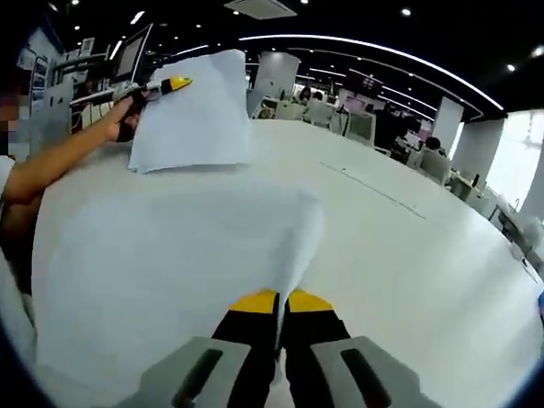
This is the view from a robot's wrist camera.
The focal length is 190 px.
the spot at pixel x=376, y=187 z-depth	402 mm
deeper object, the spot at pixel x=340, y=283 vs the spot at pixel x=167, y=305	The spot at pixel x=340, y=283
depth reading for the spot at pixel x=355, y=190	361 mm
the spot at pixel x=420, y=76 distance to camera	3024 mm
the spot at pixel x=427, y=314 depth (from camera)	129 mm
